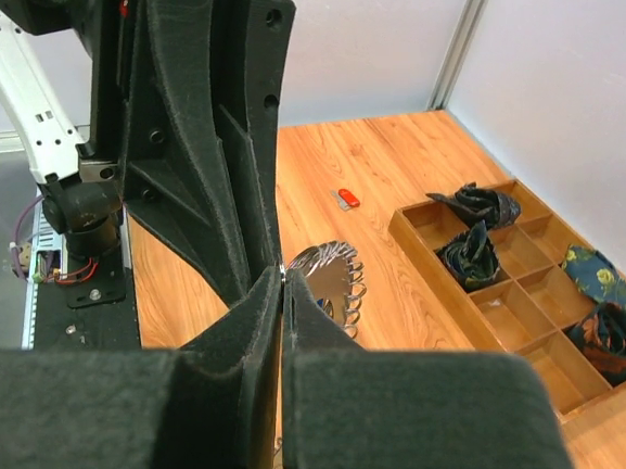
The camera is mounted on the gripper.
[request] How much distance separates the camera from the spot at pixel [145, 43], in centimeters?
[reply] 14.3 cm.
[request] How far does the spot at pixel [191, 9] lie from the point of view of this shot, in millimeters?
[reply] 137 mm.
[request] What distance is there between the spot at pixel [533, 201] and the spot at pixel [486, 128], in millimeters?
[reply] 247 mm.
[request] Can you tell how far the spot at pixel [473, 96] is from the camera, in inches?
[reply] 36.3 in.
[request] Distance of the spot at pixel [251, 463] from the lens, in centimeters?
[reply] 6.7 cm.
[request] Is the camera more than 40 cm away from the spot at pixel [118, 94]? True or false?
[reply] False.
